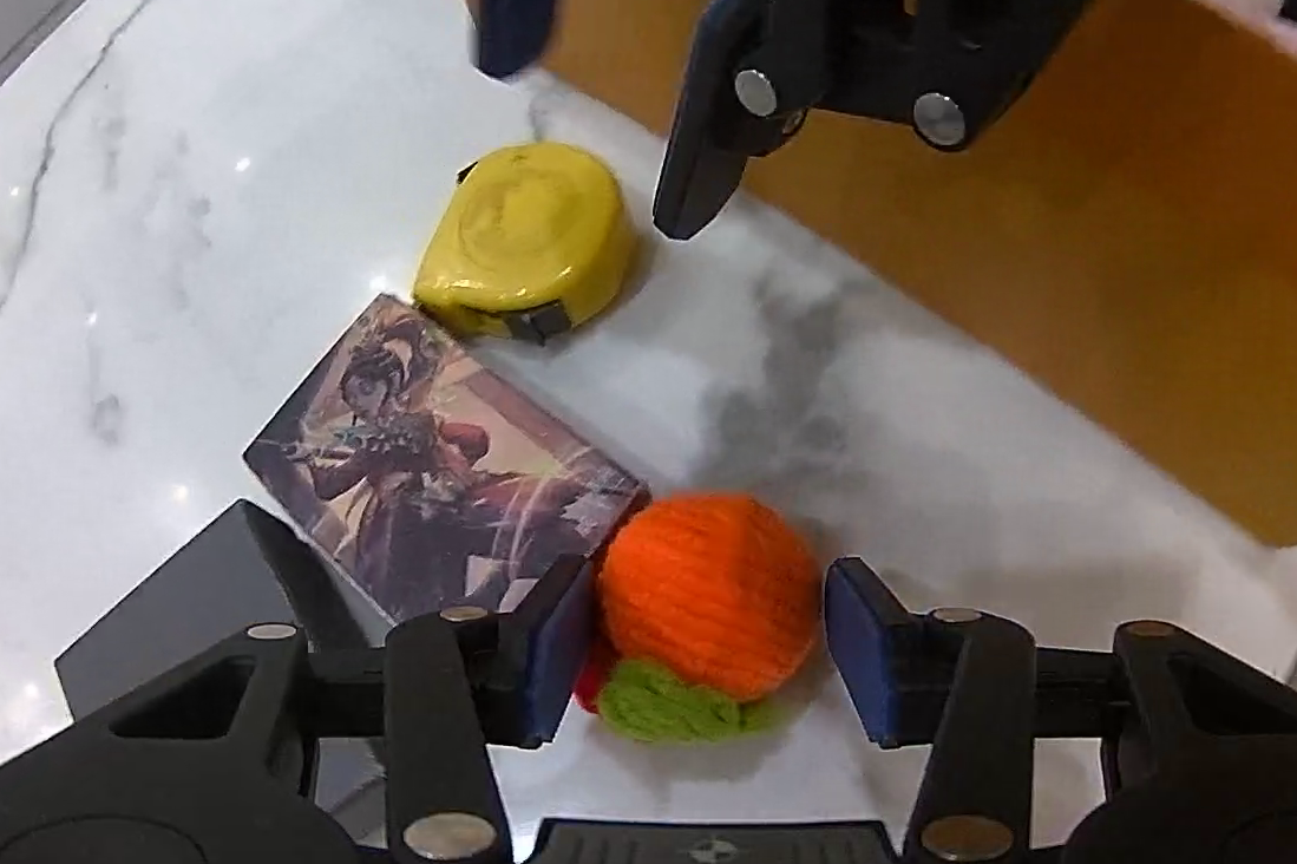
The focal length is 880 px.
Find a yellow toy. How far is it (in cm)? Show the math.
Pixel: (535, 239)
Endpoints: (491, 334), (581, 150)
Apparent size = √((581 − 491)² + (334 − 150)²) = 205 px
Actual size ≈ 5.2 cm
Depth = focal length × actual size / apparent size = 880 × 5.2 / 205 = 22.3 cm
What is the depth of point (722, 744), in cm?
18.2
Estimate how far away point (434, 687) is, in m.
0.087
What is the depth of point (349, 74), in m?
0.296
